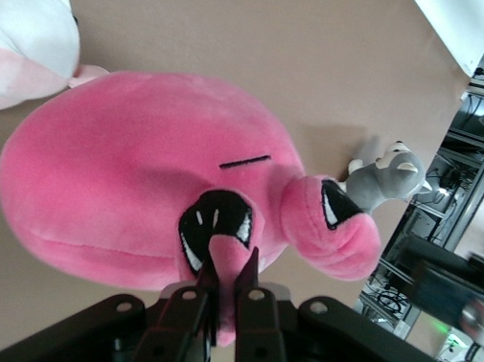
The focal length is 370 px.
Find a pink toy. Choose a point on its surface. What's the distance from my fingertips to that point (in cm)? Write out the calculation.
Where the fingertips would meet: at (231, 281), depth ~ 16.4 cm
Pink toy: at (140, 174), depth ~ 18.5 cm
Forward = object depth - fingertip depth = 18.5 - 16.4 = 2.1 cm
Right of the fingertips ~ -4.7 cm
Down from the fingertips ~ -4.5 cm
Straight-line distance = sqrt(forward**2 + right**2 + down**2) = sqrt(2.1**2 + (-4.7)**2 + (-4.5)**2) = 6.8 cm
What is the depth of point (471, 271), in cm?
28.4
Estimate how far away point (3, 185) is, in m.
0.190
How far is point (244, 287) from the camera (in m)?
0.124
